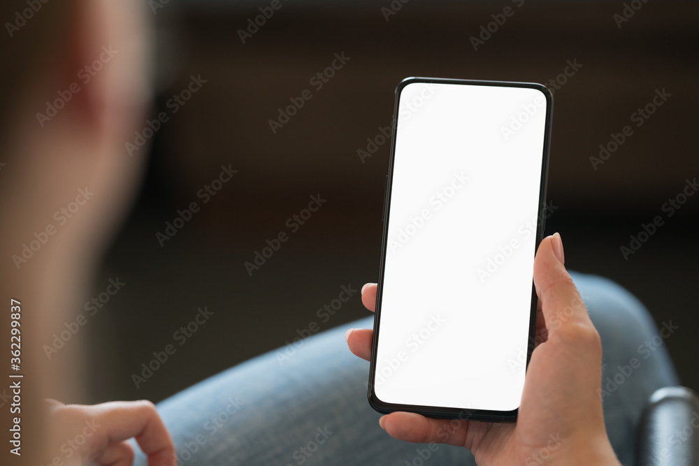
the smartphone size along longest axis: 0.153 m
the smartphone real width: 0.068 m
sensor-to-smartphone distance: 0.342 m
